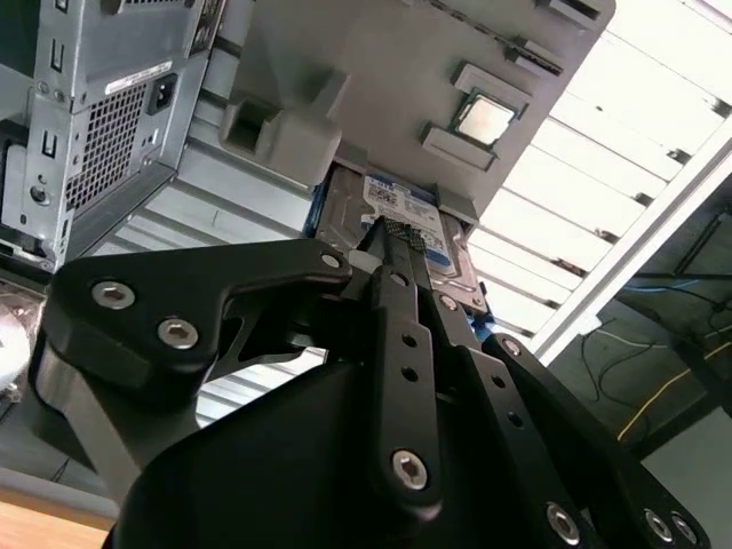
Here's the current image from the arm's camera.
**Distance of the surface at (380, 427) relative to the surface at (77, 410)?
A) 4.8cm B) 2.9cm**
A

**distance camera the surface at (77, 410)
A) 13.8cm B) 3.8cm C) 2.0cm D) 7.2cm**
D

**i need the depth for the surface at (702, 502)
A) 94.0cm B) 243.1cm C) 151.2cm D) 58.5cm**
C

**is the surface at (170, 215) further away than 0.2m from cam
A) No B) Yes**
B

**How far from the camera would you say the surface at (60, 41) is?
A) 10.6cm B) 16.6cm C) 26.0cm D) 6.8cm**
B

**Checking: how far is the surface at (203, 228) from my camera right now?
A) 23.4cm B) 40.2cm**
B

